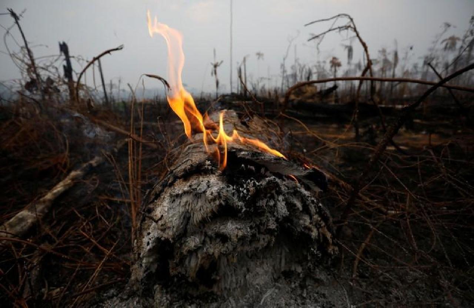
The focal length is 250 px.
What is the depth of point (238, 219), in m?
1.00
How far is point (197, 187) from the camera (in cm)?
98.4
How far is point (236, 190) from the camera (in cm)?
98.3
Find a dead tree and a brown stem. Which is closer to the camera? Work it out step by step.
Dead tree: at (67, 69), depth ~ 389.3 cm
Brown stem: at (29, 53), depth ~ 247.0 cm
Compare the depths: 247.0 < 389.3
Closer: brown stem
